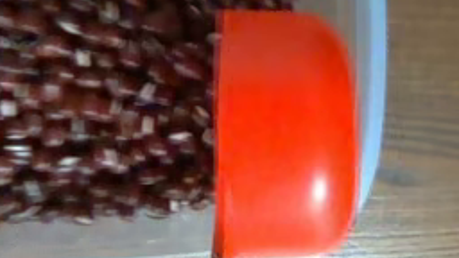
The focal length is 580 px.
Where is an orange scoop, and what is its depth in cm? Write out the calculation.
Position in the image: (287, 103)
Endpoints: (285, 257), (288, 14)
Size in pixels = √((288 - 285)² + (257 - 14)²) = 243 px
Real size ≈ 4.3 cm
Distance from the camera = focal length · real size / size in pixels = 580 · 4.3 / 243 = 10.3 cm
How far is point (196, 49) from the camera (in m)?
0.171
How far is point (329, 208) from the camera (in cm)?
9.5
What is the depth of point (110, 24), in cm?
16.1
